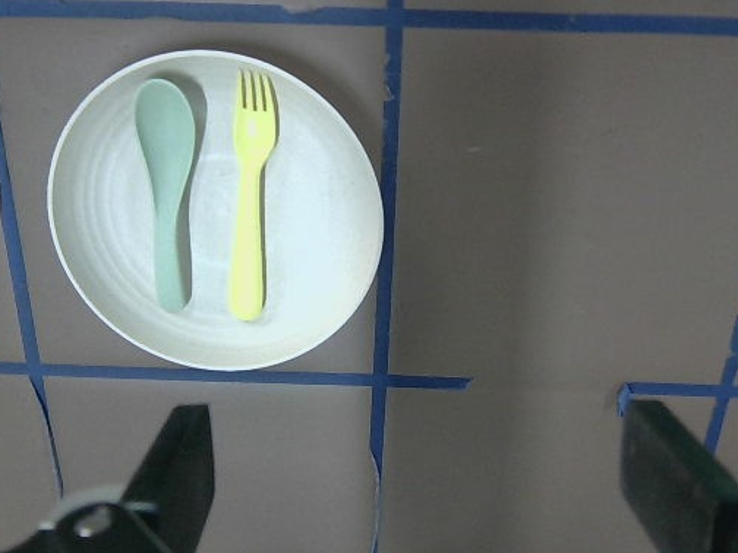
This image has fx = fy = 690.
**please estimate depth for the spot at pixel column 681, row 379
Reply in plain English.**
The spot at pixel column 681, row 379 sits about 47.6 cm away.

**Distance of the spot at pixel column 674, row 518 from the lens? Reply in plain English.**
Around 12.1 cm.

**Would the spot at pixel column 27, row 220 be farther from the viewpoint than the spot at pixel column 352, row 498? Answer yes or no.**
no

**How far off is the spot at pixel column 618, row 141 from whoever took this picture? Reply in plain English.**
I'd estimate 41.0 cm.

**Depth to the spot at pixel column 438, row 410, please. Reply in plain English.**
The spot at pixel column 438, row 410 sits about 48.6 cm away.

